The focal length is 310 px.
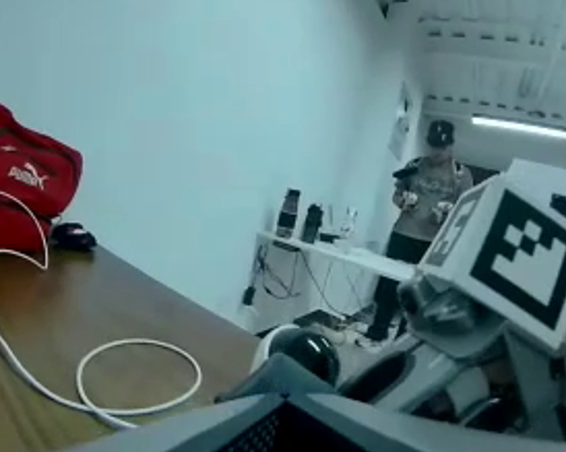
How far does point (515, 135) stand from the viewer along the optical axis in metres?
3.79

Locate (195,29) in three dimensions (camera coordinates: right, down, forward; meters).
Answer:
(-0.323, -0.741, 1.052)

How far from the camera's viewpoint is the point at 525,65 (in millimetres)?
2475

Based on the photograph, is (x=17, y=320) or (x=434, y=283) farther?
(x=17, y=320)

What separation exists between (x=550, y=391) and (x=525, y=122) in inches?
181.30

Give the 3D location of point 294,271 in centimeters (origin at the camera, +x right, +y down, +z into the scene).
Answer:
(6.6, 25.9, 176.4)

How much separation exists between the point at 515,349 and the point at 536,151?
208.25 inches

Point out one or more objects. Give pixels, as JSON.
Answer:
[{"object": "dome", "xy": [308, 349]}]

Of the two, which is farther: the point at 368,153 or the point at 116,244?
the point at 368,153

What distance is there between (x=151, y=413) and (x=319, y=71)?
6.406ft

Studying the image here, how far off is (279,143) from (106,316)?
1.41 meters

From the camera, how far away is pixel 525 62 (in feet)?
8.03

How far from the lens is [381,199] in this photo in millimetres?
2642

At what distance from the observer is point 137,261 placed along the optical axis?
1.08 meters

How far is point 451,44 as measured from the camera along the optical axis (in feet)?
9.19

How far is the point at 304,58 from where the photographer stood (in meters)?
1.65

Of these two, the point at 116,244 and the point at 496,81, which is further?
the point at 496,81

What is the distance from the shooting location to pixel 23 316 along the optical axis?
31.2cm
